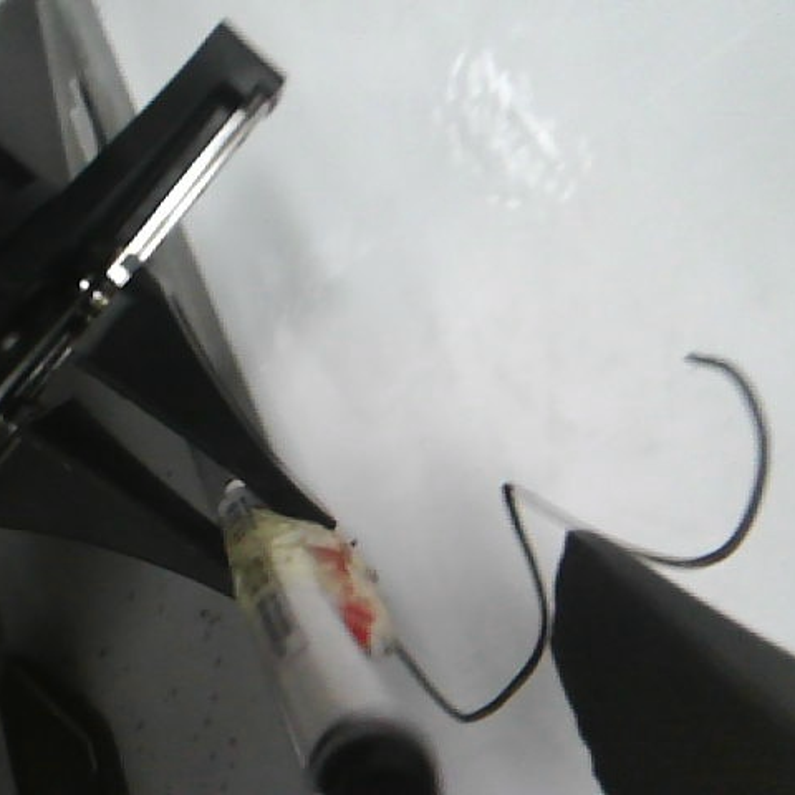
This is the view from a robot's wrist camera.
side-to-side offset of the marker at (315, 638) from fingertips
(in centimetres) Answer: Right 0.5 cm
